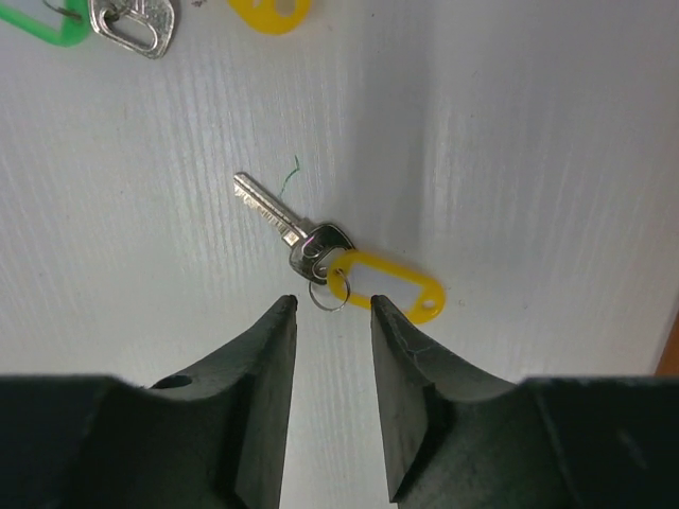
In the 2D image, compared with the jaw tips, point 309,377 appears lower.
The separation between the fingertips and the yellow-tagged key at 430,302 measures 1.6 in.
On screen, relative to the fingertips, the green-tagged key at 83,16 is higher.
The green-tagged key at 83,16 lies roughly 4.6 in from the fingertips.
